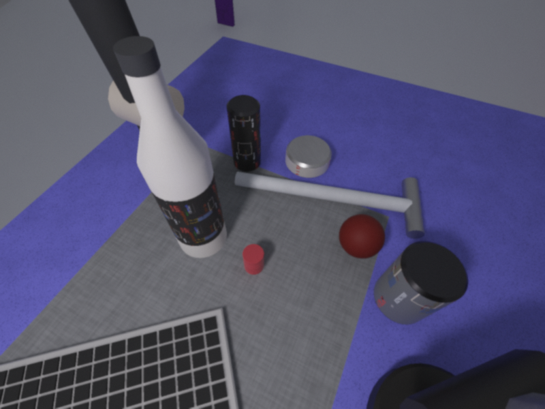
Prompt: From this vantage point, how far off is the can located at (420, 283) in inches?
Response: 12.4

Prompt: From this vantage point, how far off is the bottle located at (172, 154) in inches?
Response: 11.0

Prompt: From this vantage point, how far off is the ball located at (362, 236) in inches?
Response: 15.9

